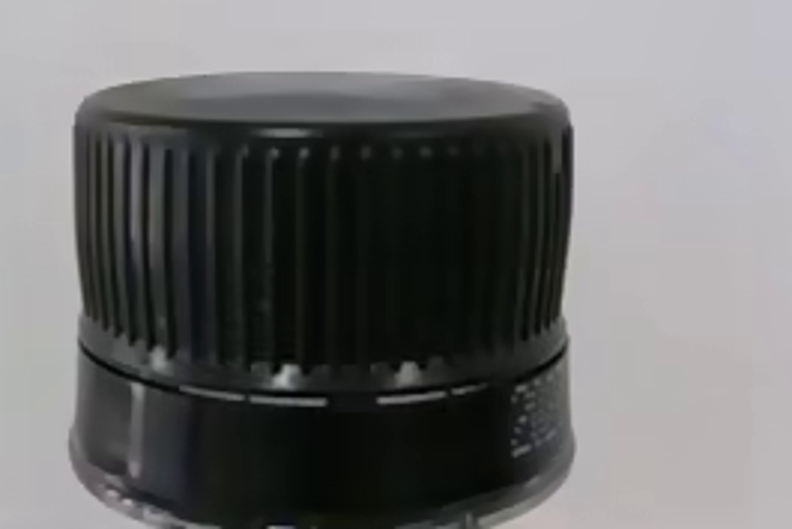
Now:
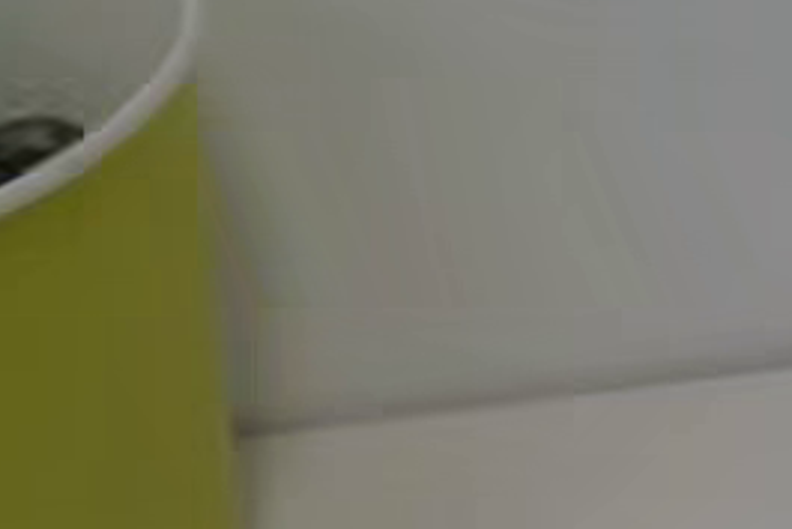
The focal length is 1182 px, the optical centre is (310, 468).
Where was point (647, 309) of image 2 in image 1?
out of view
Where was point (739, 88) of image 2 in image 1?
out of view
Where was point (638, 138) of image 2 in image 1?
out of view
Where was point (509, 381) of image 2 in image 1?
out of view
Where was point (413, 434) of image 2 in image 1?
out of view
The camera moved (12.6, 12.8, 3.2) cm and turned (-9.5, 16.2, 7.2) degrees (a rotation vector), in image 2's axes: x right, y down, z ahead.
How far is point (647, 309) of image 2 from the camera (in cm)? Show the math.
In image 1: out of view, so can't triangulate
Depth ≈ 49.9 cm
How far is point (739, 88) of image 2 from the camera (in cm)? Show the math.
In image 1: out of view, so can't triangulate
Depth ≈ 42.8 cm
